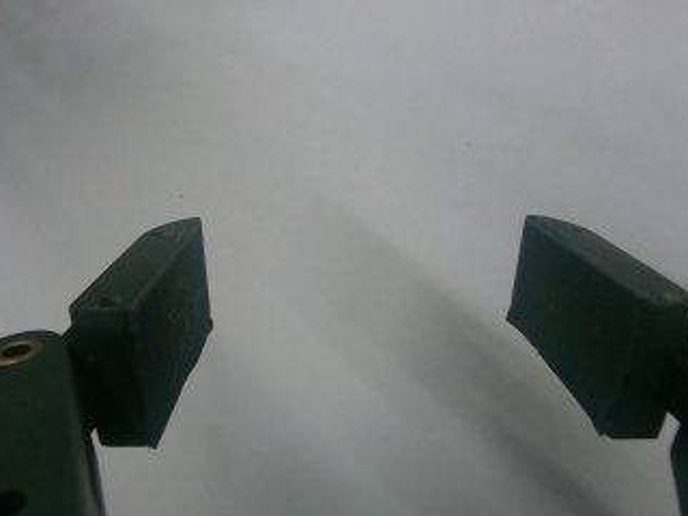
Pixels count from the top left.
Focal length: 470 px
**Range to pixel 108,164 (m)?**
approximately 0.204 m

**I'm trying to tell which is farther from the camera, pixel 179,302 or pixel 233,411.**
pixel 233,411

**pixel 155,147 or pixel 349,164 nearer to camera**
pixel 349,164

